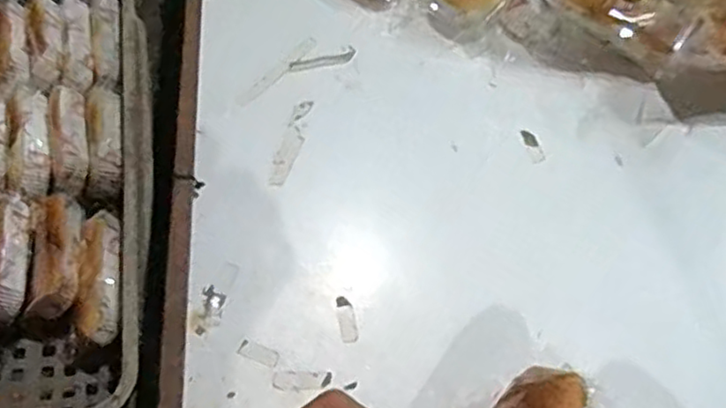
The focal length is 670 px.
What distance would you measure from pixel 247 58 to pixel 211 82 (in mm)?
46

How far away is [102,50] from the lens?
2.594ft

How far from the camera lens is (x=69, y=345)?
25.23 inches

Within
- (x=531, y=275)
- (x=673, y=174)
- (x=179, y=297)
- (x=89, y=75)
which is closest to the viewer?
(x=179, y=297)

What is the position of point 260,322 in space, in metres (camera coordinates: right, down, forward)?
(-0.082, 0.093, 0.512)

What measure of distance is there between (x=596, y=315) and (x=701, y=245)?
0.130 m

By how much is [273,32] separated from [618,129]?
0.346m

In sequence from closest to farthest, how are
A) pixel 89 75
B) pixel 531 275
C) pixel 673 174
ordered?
pixel 531 275
pixel 673 174
pixel 89 75

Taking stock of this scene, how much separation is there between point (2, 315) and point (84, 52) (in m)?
0.345

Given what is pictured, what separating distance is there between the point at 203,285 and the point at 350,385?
0.453ft

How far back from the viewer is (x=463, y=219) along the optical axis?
23.27 inches

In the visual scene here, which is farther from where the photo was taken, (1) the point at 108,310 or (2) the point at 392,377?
(1) the point at 108,310

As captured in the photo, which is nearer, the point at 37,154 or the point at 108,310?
the point at 108,310

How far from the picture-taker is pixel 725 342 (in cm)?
57.1

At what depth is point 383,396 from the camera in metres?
0.496

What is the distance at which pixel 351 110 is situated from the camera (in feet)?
2.081

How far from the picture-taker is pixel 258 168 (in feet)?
1.919

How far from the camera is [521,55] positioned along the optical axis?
0.702 meters

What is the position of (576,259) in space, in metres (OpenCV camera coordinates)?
(0.176, 0.048, 0.593)

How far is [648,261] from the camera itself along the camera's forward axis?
1.986 ft

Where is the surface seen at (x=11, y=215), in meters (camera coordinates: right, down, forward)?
(-0.367, 0.012, 0.651)

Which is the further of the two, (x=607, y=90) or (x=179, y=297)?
(x=607, y=90)

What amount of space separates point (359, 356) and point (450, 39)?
14.21 inches
